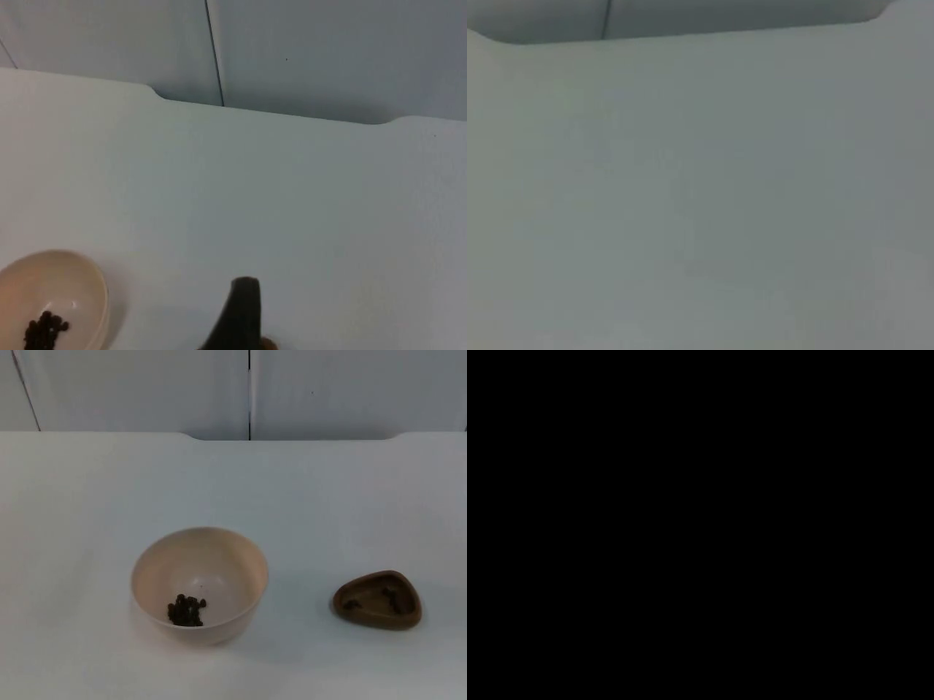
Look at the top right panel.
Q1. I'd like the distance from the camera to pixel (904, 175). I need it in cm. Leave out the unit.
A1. 62.8

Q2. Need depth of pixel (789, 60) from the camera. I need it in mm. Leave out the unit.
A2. 681

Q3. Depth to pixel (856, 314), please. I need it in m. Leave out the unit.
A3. 0.532

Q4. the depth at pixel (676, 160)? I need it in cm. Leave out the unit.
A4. 57.7

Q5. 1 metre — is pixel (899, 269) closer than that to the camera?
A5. yes

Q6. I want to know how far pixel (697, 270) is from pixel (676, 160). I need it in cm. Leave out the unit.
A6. 9.7

